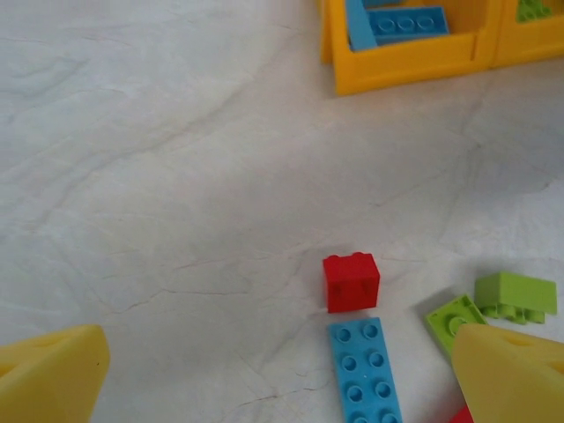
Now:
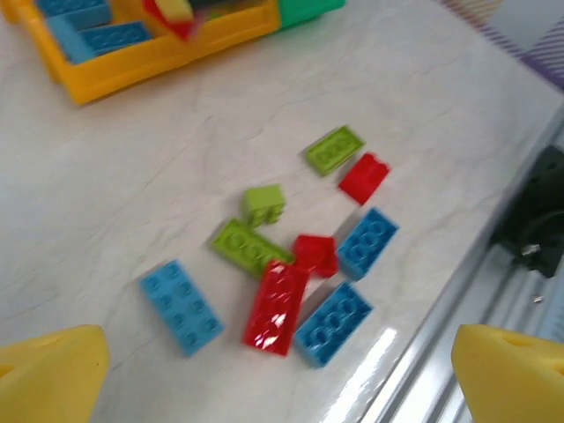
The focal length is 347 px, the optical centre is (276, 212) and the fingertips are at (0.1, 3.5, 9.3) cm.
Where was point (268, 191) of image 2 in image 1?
[534, 286]
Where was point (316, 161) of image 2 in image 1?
out of view
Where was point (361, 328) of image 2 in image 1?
out of view
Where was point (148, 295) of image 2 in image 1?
[334, 345]
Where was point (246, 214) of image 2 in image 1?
[485, 298]
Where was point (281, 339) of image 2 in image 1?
out of view
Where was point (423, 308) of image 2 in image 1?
out of view
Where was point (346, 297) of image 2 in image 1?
out of view
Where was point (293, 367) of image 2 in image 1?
out of view
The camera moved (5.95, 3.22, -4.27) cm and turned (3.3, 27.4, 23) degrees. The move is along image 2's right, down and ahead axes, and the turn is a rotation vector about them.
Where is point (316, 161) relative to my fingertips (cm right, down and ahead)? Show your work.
Match in image 1: out of view, so can't triangulate
Depth ≈ 34.1 cm
Right of the camera = (x - centre x) * depth / focal length = (316 - 276) * 34.1 / 347 = 3.9 cm
Down from the camera = (y - centre y) * depth / focal length = (161 - 212) * 34.1 / 347 = -5.0 cm
From the fingertips = (right, down, depth) - fingertips = (3.9, -5.0, 34.1) - (0.1, 3.5, 9.3) = (3.8, -8.5, 24.8) cm
Between the fingers? no
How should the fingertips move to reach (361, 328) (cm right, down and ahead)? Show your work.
Match in image 1: out of view, so can't triangulate
Depth ≈ 28.6 cm
Right of the camera = (x - centre x) * depth / focal length = (361 - 276) * 28.6 / 347 = 7.0 cm
Down from the camera = (y - centre y) * depth / focal length = (328 - 212) * 28.6 / 347 = 9.6 cm
From the fingertips = (right, down, depth) - fingertips = (7.0, 9.6, 28.6) - (0.1, 3.5, 9.3) = (6.9, 6.1, 19.3) cm
Between the fingers? no
